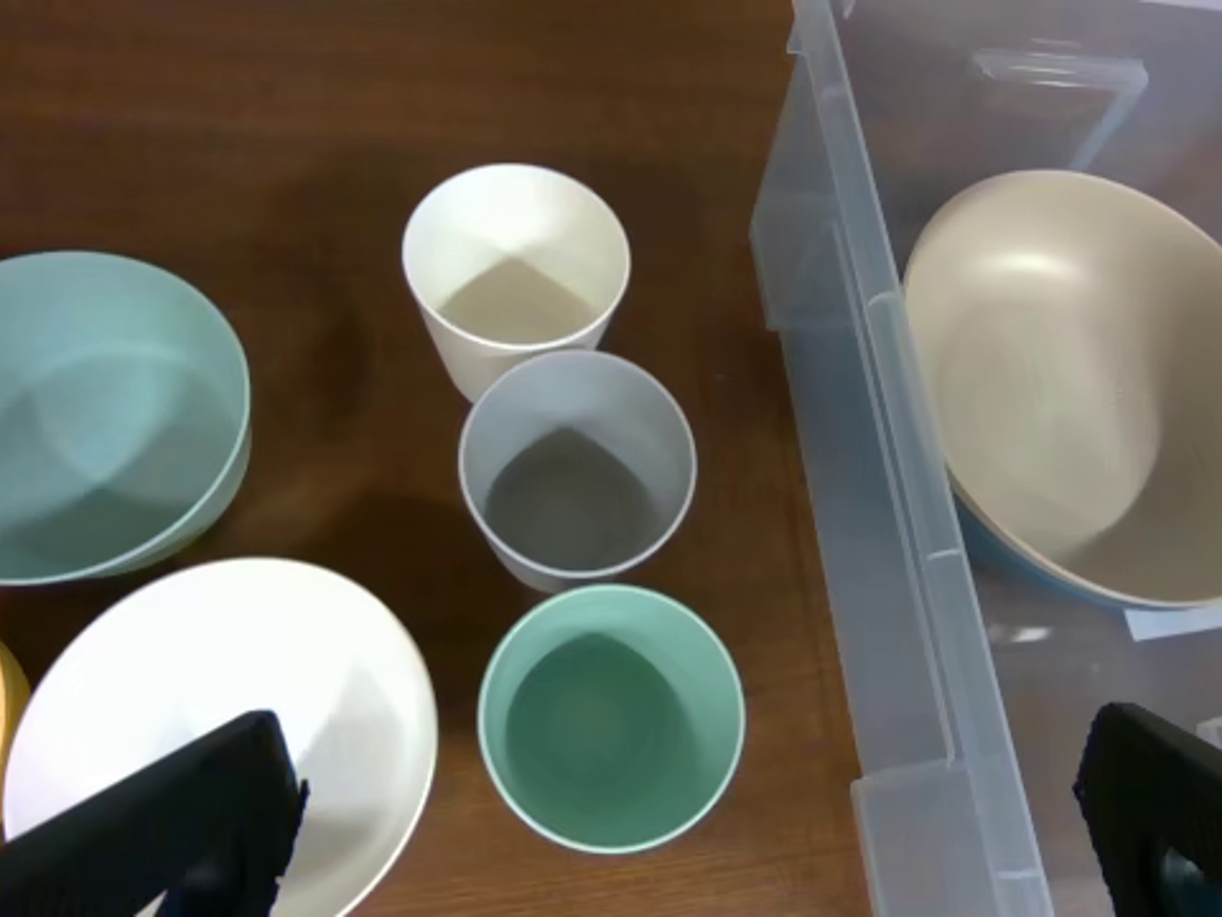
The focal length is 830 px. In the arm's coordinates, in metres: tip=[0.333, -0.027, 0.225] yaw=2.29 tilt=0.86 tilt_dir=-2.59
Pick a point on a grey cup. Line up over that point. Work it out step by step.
Grey cup: pixel (579, 472)
Where the gripper would land: (571, 783)
Offset right in the image: about -0.004 m
Offset up in the image: about 0.121 m
Image right, in the arm's axes = (cos(yaw), sin(yaw)) = (cos(2.29), sin(2.29)) = (-0.659, 0.752)
Image up, in the arm's axes = (-sin(yaw), cos(yaw)) = (-0.752, -0.659)
Move = offset right * image right + offset up * image up = -0.004 * (-0.659, 0.752) + 0.121 * (-0.752, -0.659) = (-0.088, -0.083) m
New position = tip + move = (0.333, -0.027) + (-0.088, -0.083) = (0.245, -0.110) m
Distance to move = sqrt((-0.088)^2 + (-0.083)^2) = 0.121 m
Lined up already (within 0.02 m)? 0.121 >= 0.02, so no
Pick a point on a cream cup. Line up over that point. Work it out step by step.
Cream cup: pixel (518, 268)
Where the gripper would land: (571, 783)
Offset right in the image: about -0.037 m
Offset up in the image: about 0.200 m
Image right, in the arm's axes = (cos(yaw), sin(yaw)) = (cos(2.29), sin(2.29)) = (-0.659, 0.752)
Image up, in the arm's axes = (-sin(yaw), cos(yaw)) = (-0.752, -0.659)
Move = offset right * image right + offset up * image up = -0.037 * (-0.659, 0.752) + 0.200 * (-0.752, -0.659) = (-0.126, -0.160) m
New position = tip + move = (0.333, -0.027) + (-0.126, -0.160) = (0.207, -0.187) m
Distance to move = sqrt((-0.126)^2 + (-0.160)^2) = 0.204 m
Lined up already (within 0.02 m)? 0.204 >= 0.02, so no
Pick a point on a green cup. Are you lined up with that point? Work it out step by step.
Green cup: pixel (612, 714)
Where the gripper would land: (571, 783)
Offset right in the image: about 0.014 m
Offset up in the image: about 0.025 m
Image right, in the arm's axes = (cos(yaw), sin(yaw)) = (cos(2.29), sin(2.29)) = (-0.659, 0.752)
Image up, in the arm's axes = (-sin(yaw), cos(yaw)) = (-0.752, -0.659)
Move = offset right * image right + offset up * image up = 0.014 * (-0.659, 0.752) + 0.025 * (-0.752, -0.659) = (-0.028, -0.006) m
New position = tip + move = (0.333, -0.027) + (-0.028, -0.006) = (0.305, -0.033) m
Distance to move = sqrt((-0.028)^2 + (-0.006)^2) = 0.029 m
Lined up (within 0.02 m)? 0.029 >= 0.02, so no
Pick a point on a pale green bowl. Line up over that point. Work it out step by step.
Pale green bowl: pixel (47, 406)
Where the gripper would land: (571, 783)
Offset right in the image: about -0.208 m
Offset up in the image: about 0.130 m
Image right, in the arm's axes = (cos(yaw), sin(yaw)) = (cos(2.29), sin(2.29)) = (-0.659, 0.752)
Image up, in the arm's axes = (-sin(yaw), cos(yaw)) = (-0.752, -0.659)
Move = offset right * image right + offset up * image up = -0.208 * (-0.659, 0.752) + 0.130 * (-0.752, -0.659) = (0.039, -0.242) m
New position = tip + move = (0.333, -0.027) + (0.039, -0.242) = (0.372, -0.269) m
Distance to move = sqrt(0.039^2 + (-0.242)^2) = 0.245 m
Lined up already (within 0.02 m)? 0.245 >= 0.02, so no
